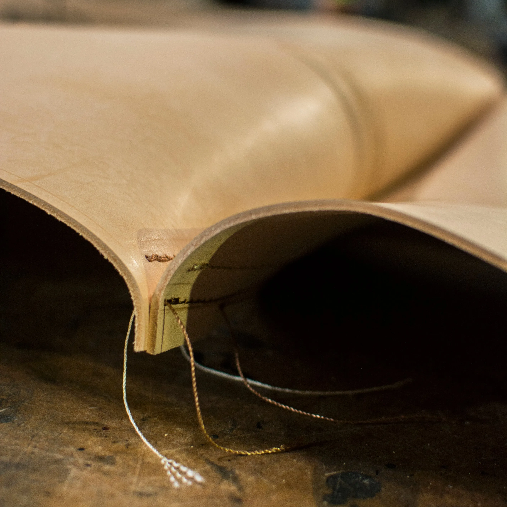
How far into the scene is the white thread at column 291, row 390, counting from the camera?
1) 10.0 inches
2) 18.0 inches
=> 1
